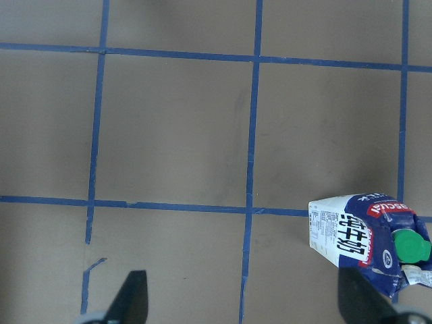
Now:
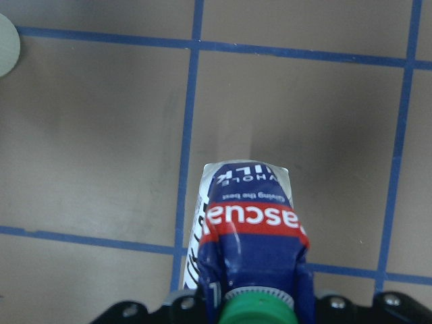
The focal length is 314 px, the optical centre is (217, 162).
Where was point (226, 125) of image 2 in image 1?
[281, 114]
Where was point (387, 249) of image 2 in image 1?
[402, 199]
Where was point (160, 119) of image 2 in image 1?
[232, 112]
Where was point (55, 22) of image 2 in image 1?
[152, 44]
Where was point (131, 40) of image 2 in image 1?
[209, 56]
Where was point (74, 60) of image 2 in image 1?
[167, 71]
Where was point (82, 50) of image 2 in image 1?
[173, 64]
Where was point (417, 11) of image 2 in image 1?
[406, 33]
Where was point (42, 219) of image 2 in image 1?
[141, 192]
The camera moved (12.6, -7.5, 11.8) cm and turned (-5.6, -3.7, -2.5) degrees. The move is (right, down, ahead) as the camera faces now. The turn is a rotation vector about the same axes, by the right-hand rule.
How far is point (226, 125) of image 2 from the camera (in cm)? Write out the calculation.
Same point in image 1: (281, 114)
Lens distortion: small
With the camera's turn undone = (281, 114) rotated by (5.6, 3.7, 2.5) degrees = (307, 84)
Parallax in x = 307 − 226 = 81 px
Pixels from centre = 307 − 217 = 90 px
Depth = (focal length × move right − pixels from centre × move ahead) ÷ parallax = (314 × 12.6 − 90 × 11.8) ÷ 81 = (3956.4 − 1062) ÷ 81 = 2894.4 ÷ 81 = 35.7 cm
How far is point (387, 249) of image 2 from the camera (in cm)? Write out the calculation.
Same point in image 1: (402, 199)
Lens distortion: small
With the camera's turn undone = (402, 199) rotated by (5.6, 3.7, 2.5) degrees = (428, 178)
Parallax in y = 178 − 249 = -71 px
Pixels from centre = 178 − 162 = 16 px
Depth = (focal length × move down − pixels from centre × move ahead) ÷ parallax = (314 × (-7.5) − 16 × 11.8) ÷ (-71) = (-2355 − 188.8) ÷ (-71) = -2543.8 ÷ (-71) = 35.8 cm
